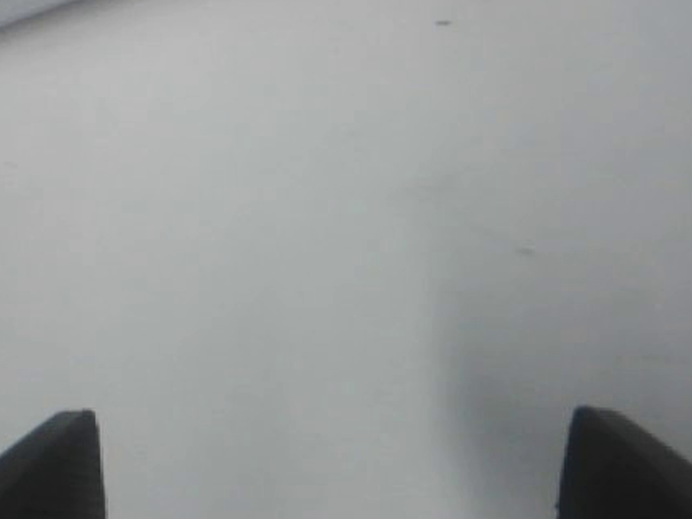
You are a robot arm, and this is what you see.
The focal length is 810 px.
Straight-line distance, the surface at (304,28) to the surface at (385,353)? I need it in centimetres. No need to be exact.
11 cm
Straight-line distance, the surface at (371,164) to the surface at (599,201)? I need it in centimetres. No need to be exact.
7 cm
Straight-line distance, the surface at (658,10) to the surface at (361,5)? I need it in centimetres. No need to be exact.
9 cm
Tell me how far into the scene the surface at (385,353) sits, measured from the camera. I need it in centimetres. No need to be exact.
23 cm
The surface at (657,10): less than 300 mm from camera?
yes
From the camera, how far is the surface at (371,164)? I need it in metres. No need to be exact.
0.24 m
